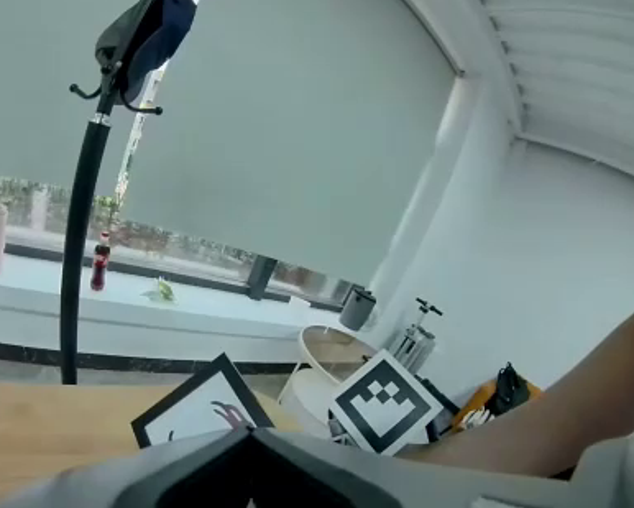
Q: What's the as-the-crow-flies distance from the spot at column 357, row 324 to the black coat stand seen at column 78, row 224?
A: About 180.3 centimetres.
Q: I'm trying to figure out if the black coat stand seen at column 78, row 224 or the spot at column 169, row 127 is closer to the camera. Which?
A: The black coat stand seen at column 78, row 224.
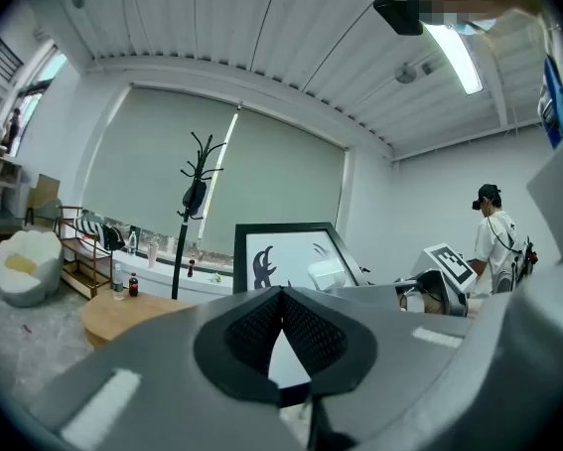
Q: What's the as-the-crow-flies distance from the spot at column 350, row 227 to the black coat stand seen at column 180, row 251?
A: About 208.5 centimetres.
Q: I'm trying to figure out if the spot at column 172, row 205 or the black coat stand seen at column 180, row 251 is closer to the camera. Which?
A: The black coat stand seen at column 180, row 251.
